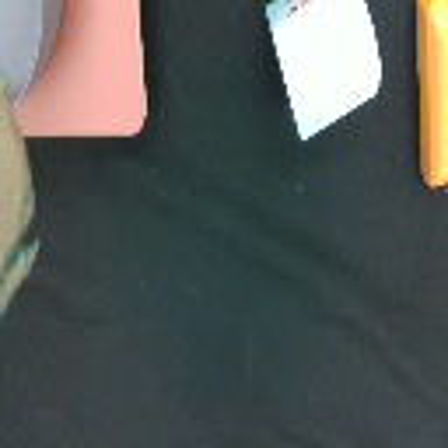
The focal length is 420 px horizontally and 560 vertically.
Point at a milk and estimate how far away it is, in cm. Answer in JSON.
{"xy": [327, 61], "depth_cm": 23.5}
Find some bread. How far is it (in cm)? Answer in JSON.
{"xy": [435, 96], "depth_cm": 29.1}
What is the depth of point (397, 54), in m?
0.293
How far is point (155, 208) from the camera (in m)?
0.326
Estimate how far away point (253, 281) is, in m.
0.348
